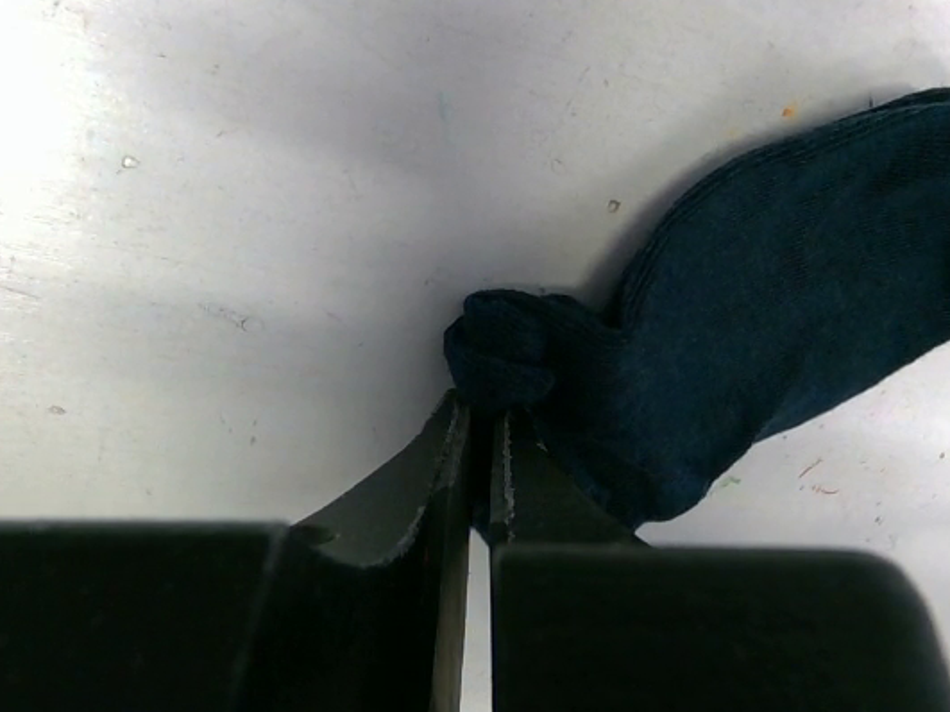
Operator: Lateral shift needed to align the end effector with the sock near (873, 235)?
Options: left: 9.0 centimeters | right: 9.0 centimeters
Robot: right: 9.0 centimeters
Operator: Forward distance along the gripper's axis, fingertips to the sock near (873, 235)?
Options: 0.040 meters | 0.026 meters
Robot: 0.040 meters
